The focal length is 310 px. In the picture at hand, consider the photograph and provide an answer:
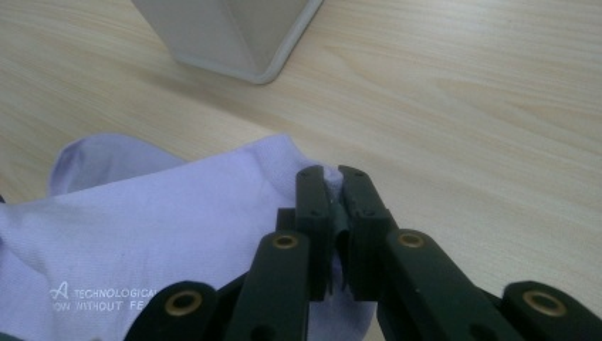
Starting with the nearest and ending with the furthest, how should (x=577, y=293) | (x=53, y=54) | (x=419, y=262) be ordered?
(x=419, y=262) < (x=577, y=293) < (x=53, y=54)

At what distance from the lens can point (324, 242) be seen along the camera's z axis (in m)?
0.08

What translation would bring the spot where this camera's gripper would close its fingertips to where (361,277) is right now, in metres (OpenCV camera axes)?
(0.006, 0.020, -0.035)

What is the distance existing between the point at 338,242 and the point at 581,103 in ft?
0.62

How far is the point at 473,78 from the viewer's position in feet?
0.66

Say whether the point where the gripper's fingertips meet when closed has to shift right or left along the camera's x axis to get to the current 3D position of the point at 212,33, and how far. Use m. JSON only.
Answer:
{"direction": "left", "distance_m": 0.067}

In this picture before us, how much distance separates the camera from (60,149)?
0.25 metres

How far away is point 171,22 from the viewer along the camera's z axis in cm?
21.8

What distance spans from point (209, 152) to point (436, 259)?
0.18 meters

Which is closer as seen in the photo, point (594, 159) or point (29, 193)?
point (594, 159)

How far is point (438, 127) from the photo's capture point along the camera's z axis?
7.56 inches

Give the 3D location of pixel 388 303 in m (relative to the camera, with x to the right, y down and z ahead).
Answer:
(0.020, 0.031, 0.071)

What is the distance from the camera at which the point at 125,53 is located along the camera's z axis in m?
0.28

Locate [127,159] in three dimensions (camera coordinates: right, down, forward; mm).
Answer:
(-129, -8, 228)

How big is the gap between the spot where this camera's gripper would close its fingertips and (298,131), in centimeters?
10.5

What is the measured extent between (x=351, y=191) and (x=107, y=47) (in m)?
0.31

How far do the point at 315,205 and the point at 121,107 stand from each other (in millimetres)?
241

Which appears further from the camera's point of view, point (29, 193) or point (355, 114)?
point (29, 193)

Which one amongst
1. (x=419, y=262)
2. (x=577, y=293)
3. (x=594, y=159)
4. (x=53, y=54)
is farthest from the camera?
(x=53, y=54)

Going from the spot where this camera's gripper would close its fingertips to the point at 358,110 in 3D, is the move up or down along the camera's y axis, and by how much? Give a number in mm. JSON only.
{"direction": "up", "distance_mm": 47}

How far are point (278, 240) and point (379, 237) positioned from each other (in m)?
0.03

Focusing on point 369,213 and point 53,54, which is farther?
point 53,54

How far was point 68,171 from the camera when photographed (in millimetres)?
233

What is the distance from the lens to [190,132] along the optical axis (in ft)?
0.76

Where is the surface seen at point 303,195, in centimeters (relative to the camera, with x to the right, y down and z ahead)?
(0.1, 0.7, 8.8)

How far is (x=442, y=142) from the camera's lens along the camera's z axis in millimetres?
188

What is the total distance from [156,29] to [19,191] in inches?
6.62
